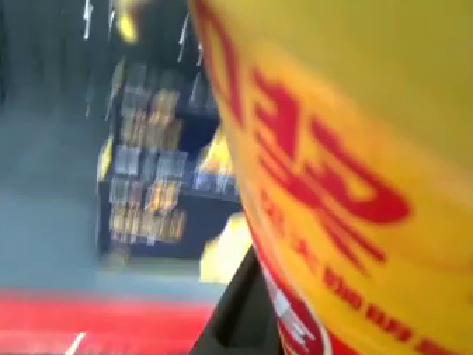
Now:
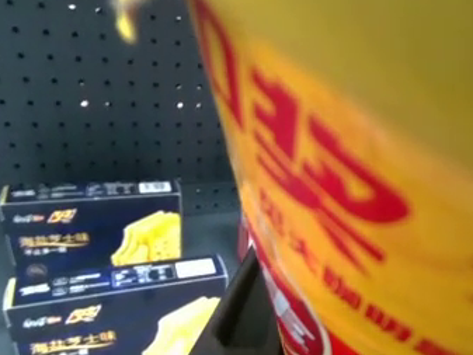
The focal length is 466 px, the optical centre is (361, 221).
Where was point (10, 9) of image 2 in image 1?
out of view
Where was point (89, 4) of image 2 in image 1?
out of view
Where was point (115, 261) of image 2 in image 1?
[197, 168]
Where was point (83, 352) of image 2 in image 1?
[153, 235]
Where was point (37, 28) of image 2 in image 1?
out of view
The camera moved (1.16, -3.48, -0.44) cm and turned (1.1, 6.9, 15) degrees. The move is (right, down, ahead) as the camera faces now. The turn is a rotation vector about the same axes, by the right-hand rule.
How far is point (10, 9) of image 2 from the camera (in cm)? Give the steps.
Same point in image 1: out of view, so can't triangulate
Depth: about 42.0 cm
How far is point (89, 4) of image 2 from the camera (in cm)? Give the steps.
Same point in image 1: out of view, so can't triangulate
Depth: about 44.3 cm
